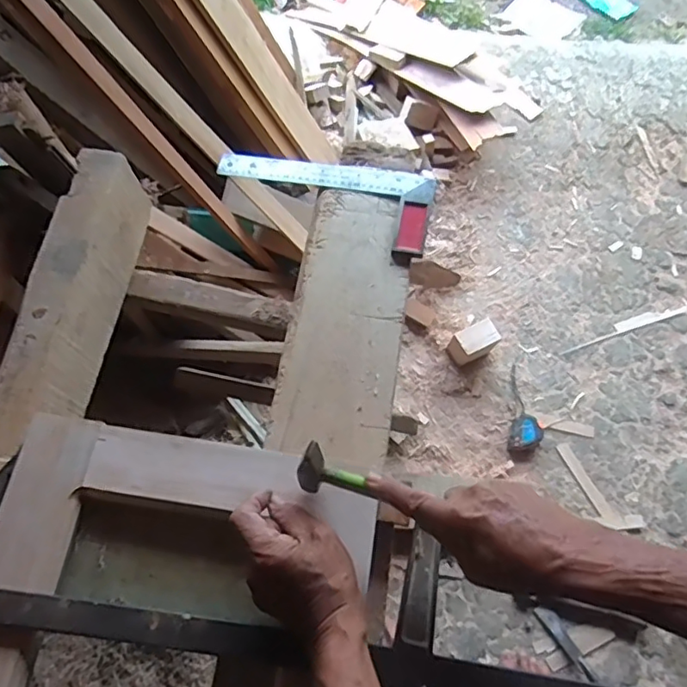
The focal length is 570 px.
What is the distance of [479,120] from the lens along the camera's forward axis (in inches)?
57.10

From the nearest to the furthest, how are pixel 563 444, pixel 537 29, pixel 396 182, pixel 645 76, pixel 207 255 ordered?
1. pixel 396 182
2. pixel 207 255
3. pixel 563 444
4. pixel 645 76
5. pixel 537 29

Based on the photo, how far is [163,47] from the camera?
1093 mm

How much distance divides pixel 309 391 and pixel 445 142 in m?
1.163

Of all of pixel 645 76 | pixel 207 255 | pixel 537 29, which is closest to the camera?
pixel 207 255

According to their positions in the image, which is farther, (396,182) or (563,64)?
(563,64)

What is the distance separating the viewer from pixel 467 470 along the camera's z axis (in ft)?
4.266

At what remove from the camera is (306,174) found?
0.777 metres

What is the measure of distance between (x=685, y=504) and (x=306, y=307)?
1071mm

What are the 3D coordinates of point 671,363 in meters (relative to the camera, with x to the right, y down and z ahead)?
(0.804, 0.049, 1.398)

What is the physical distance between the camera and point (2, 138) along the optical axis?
75.5 cm

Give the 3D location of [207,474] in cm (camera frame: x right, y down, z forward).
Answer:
(-13.0, 12.5, 54.3)

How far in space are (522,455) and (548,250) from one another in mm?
560

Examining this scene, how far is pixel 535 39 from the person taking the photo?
6.042ft

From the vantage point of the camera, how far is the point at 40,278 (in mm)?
706

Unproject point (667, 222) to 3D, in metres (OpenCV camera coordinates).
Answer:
(0.874, -0.326, 1.541)

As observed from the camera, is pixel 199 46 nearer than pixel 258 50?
Yes

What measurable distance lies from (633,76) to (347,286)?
1.505m

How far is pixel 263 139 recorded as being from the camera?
49.13 inches

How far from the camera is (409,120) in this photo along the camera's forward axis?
1.603 m

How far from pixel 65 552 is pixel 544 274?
1.294 meters

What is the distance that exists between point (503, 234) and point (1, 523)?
4.372 feet

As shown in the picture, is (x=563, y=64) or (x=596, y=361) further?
(x=563, y=64)
